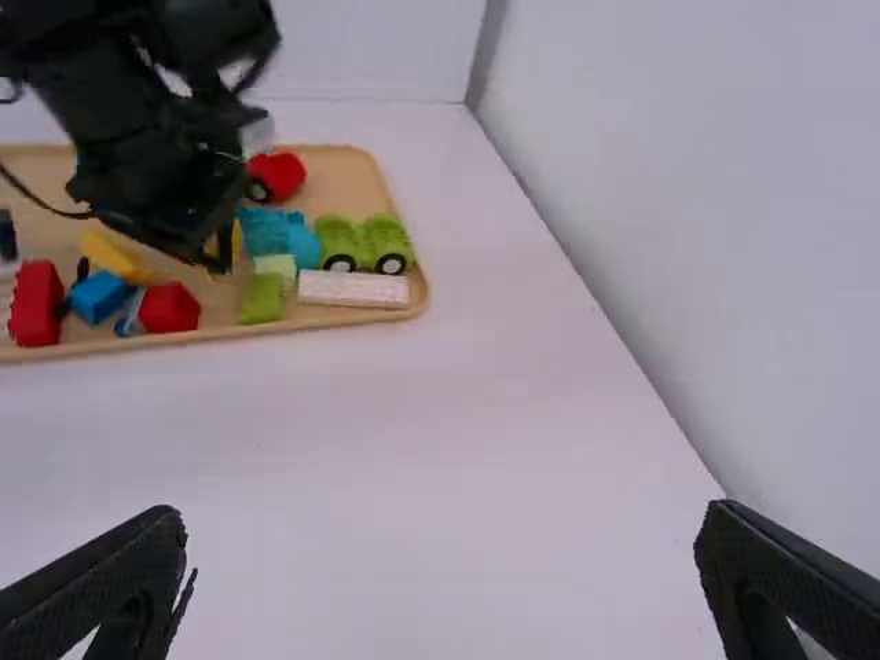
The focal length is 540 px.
For the fingers to line up with the block at (322, 288), the hand should shift 10.6 centimetres to the left.
Along the tool axis, the block at (322, 288) sits beyond the tool tip by 36.9 centimetres.
